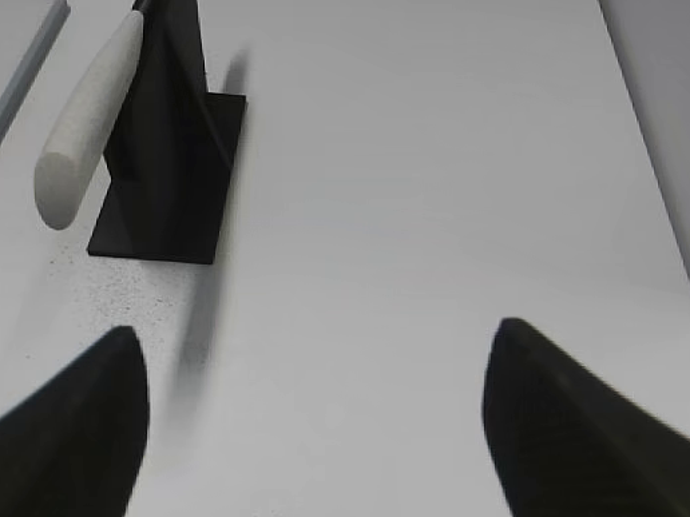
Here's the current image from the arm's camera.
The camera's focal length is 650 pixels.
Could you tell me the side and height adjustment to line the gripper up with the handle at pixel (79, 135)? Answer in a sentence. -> To center the handle at pixel (79, 135) on the tool axis, the gripper moves 0.094 metres left and 0.001 metres up.
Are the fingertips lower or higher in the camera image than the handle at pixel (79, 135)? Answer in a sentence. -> The fingertips are lower in the camera image.
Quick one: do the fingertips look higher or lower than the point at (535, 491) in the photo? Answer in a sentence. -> The fingertips are higher in the photo.
